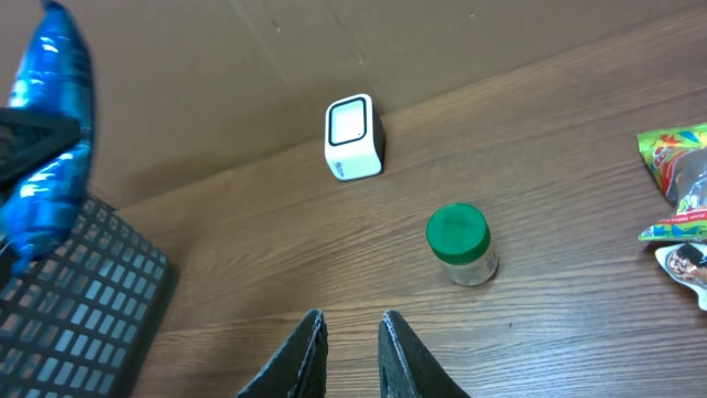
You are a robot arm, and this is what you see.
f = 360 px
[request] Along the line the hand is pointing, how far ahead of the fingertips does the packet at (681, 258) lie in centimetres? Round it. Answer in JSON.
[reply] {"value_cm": 21}
